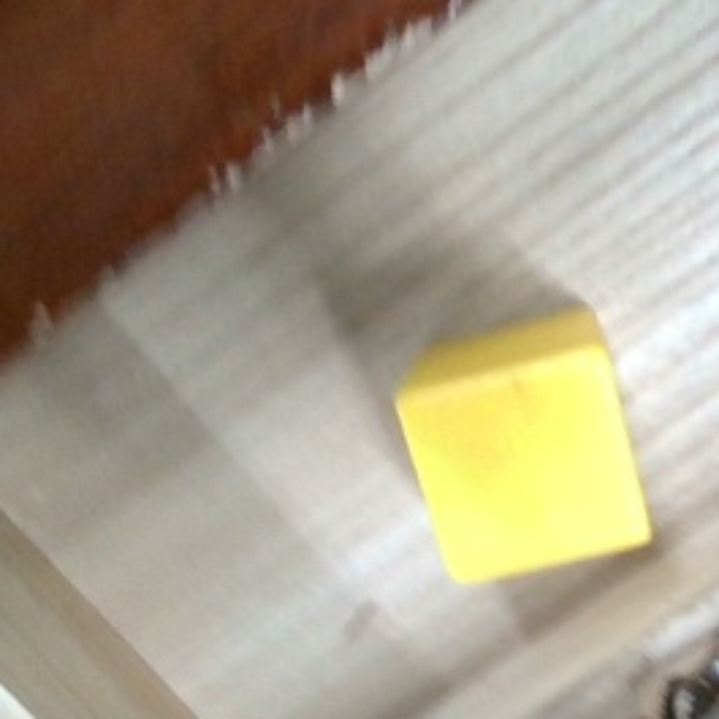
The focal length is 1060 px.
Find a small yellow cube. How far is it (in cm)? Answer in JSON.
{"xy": [514, 424], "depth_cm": 23.8}
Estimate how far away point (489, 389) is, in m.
0.236
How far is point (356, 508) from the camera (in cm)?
30.1
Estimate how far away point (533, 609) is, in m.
0.307
